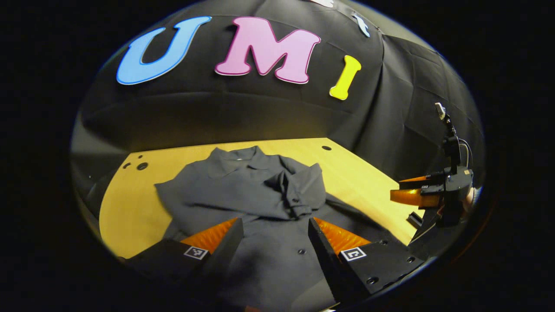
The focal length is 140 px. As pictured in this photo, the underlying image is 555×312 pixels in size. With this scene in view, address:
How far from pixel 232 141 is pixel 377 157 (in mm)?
818

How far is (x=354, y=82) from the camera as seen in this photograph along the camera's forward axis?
0.576 metres

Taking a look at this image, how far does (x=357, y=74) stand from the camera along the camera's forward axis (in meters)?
0.535

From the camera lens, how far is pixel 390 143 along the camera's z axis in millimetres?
610

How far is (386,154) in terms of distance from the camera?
2.154 ft

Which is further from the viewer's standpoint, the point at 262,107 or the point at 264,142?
the point at 264,142

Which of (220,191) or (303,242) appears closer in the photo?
(303,242)

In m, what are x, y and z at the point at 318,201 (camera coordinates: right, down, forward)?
(0.103, 0.119, 0.317)

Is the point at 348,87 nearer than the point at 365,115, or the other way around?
the point at 348,87

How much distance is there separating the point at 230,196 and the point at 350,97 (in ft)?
2.676

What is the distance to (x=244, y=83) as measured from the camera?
0.408m

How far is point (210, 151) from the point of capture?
0.507m

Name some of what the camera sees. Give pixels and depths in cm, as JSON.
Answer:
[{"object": "garment", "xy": [243, 203], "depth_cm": 23.8}, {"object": "cuff", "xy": [299, 208], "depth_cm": 25.0}]

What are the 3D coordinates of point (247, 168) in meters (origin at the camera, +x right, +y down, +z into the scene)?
(-0.089, 0.032, 0.421)

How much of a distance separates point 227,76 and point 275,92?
0.651 ft

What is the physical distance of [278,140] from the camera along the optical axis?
0.684 meters

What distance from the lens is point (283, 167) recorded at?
0.477m

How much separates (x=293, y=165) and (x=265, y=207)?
0.268m
